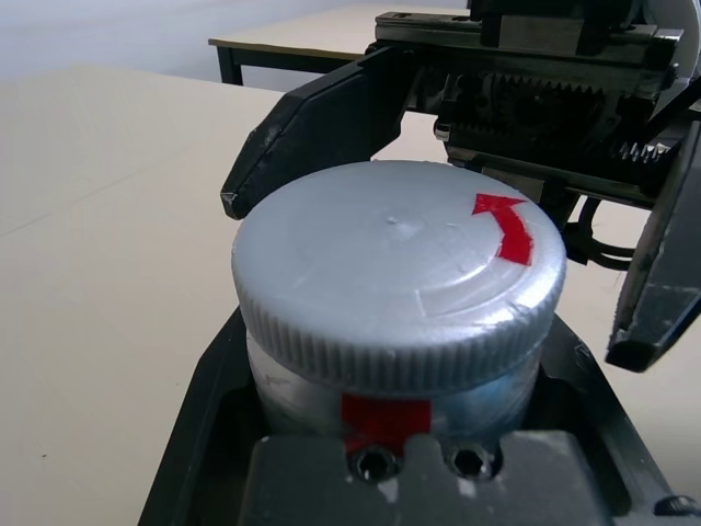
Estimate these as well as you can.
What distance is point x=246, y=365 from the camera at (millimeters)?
84 millimetres
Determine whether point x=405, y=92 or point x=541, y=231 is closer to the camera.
point x=541, y=231
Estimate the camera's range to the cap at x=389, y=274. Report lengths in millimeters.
68 millimetres
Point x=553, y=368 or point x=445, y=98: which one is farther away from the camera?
point x=445, y=98
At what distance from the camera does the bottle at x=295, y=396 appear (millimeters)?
71 millimetres
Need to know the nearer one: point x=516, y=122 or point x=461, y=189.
point x=461, y=189
